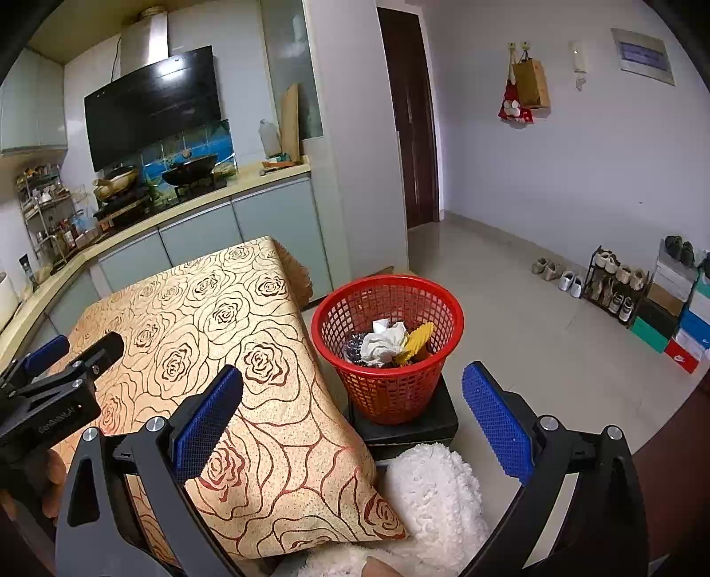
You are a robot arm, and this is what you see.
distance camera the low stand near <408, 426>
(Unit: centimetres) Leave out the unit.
39.8

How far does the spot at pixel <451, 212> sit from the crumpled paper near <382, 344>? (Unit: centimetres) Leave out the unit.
232.5

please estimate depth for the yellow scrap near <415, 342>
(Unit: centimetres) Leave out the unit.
36.9

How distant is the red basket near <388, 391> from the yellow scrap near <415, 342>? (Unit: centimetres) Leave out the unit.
8.3

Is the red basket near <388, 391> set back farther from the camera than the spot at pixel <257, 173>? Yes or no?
No

